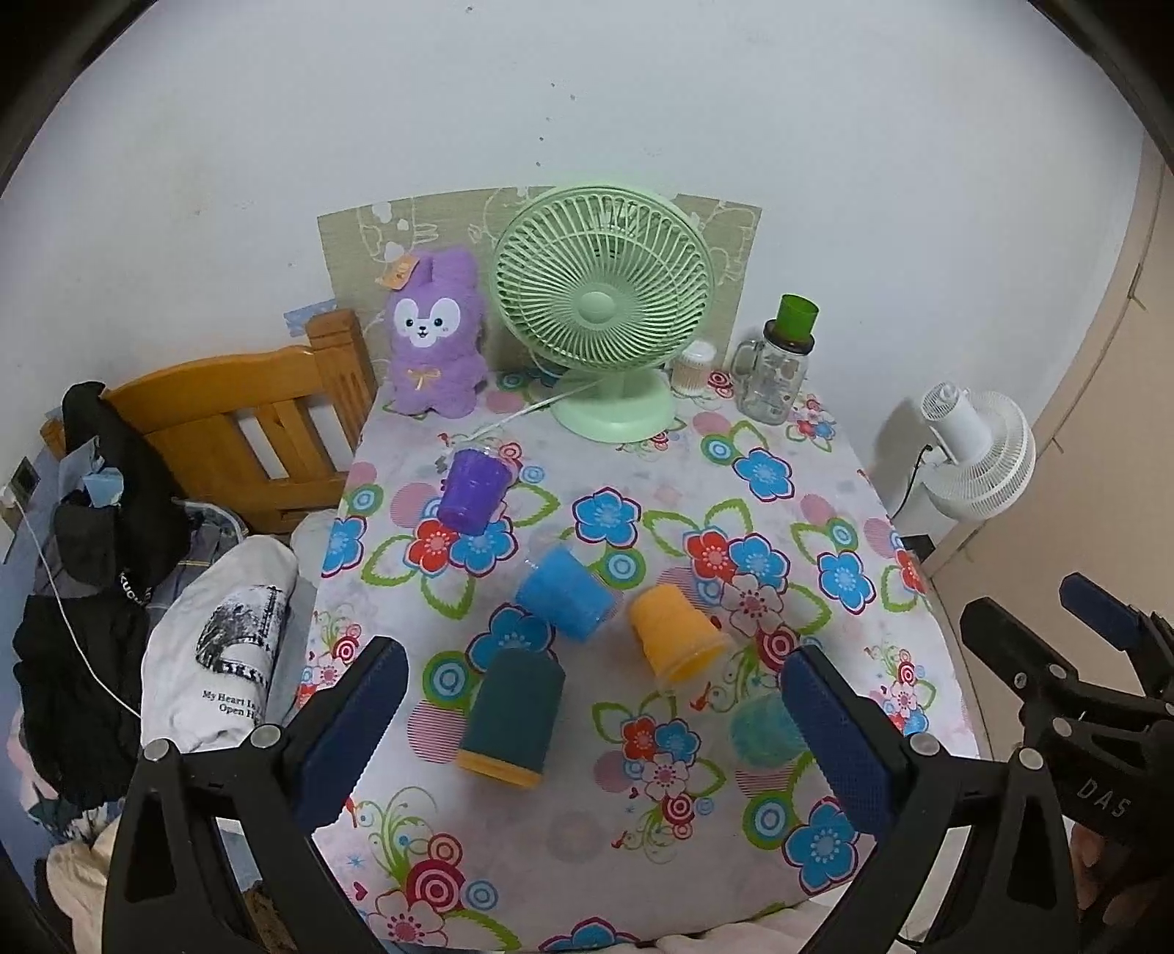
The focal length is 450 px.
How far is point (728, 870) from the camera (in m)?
0.277
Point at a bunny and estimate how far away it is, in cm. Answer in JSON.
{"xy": [434, 316], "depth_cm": 50.4}
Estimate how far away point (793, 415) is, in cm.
64.3
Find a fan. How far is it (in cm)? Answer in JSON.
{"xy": [601, 273], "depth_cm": 35.6}
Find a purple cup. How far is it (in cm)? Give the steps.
Position in the image: (478, 478)
Edge pixels: (452, 529), (489, 455)
Span in pixels = sqrt((489 - 452)^2 + (529 - 455)^2) = 83 px
Actual span: about 8.6 cm
Depth = focal length * actual span / span in pixels = 450 * 8.6 / 83 = 46.6 cm
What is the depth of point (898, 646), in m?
0.407
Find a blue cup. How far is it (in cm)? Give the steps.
Position in the image: (560, 591)
Edge pixels: (540, 618), (585, 567)
Span in pixels = sqrt((585 - 540)^2 + (618 - 567)^2) = 68 px
Actual span: about 5.9 cm
Depth = focal length * actual span / span in pixels = 450 * 5.9 / 68 = 39.0 cm
